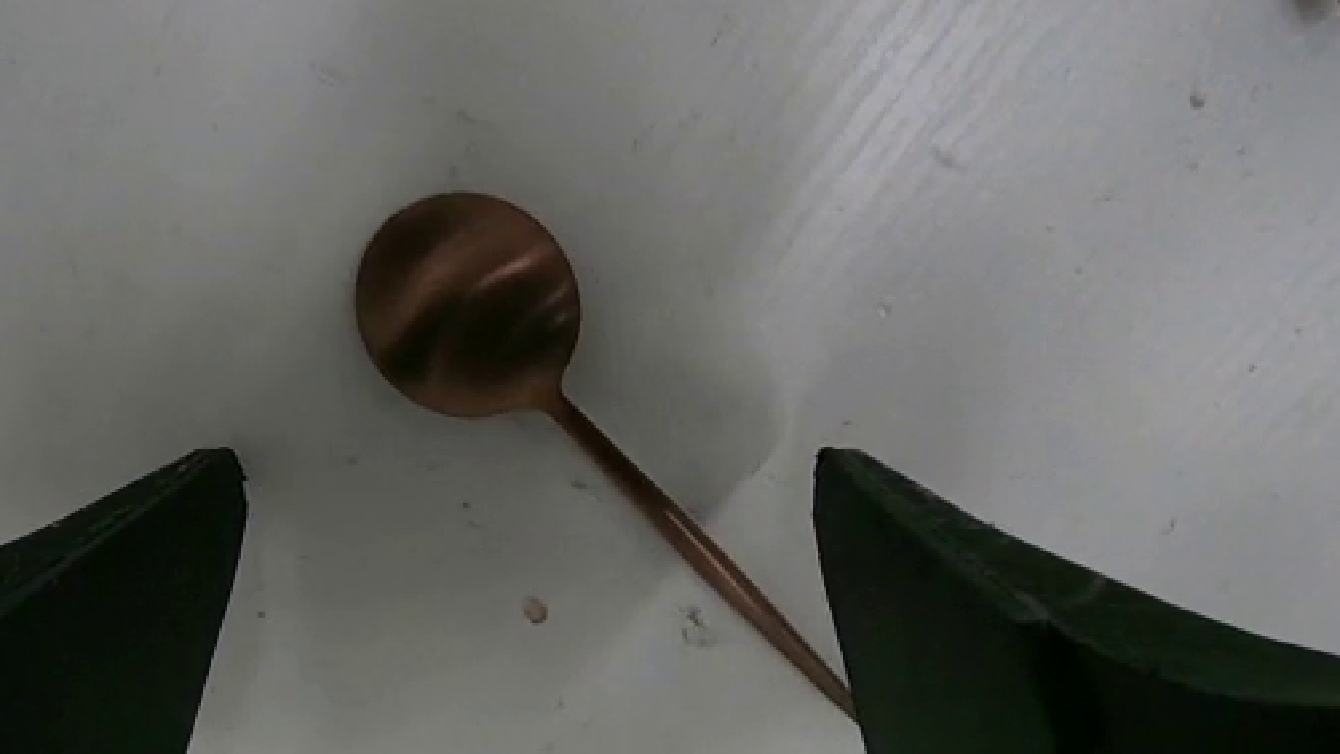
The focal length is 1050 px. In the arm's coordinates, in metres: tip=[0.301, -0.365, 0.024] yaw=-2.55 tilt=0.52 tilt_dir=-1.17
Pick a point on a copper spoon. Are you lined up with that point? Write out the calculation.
Copper spoon: at (469, 303)
Where the gripper would land: (517, 450)
Gap right in the image ≈ -0.007 m
Gap up in the image ≈ 0.025 m
Image right, in the arm's axes = (cos(yaw), sin(yaw)) = (cos(-2.55), sin(-2.55)) = (-0.830, -0.558)
Image up, in the arm's axes = (-sin(yaw), cos(yaw)) = (0.558, -0.830)
Move = gap right · image right + gap up · image up = -0.007 · (-0.830, -0.558) + 0.025 · (0.558, -0.830) = (0.020, -0.017) m
Target = tip + move = (0.301, -0.365) + (0.020, -0.017) = (0.321, -0.382) m
Length of the move = √(0.020² + (-0.017)²) = 0.026 m
Lined up (within 0.02 m)? 0.026 ≥ 0.02, so no
